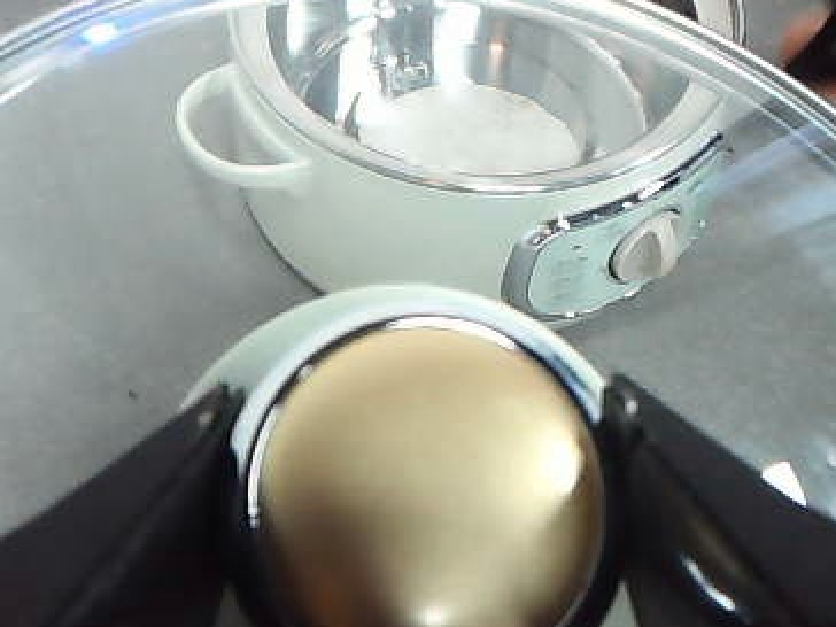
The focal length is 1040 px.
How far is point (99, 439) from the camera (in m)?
0.481
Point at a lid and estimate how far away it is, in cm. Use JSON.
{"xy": [3, 288], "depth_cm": 52.9}
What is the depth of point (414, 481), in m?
0.104
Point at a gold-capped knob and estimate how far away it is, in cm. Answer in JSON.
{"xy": [432, 478], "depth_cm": 10.4}
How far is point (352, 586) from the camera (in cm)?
10.1
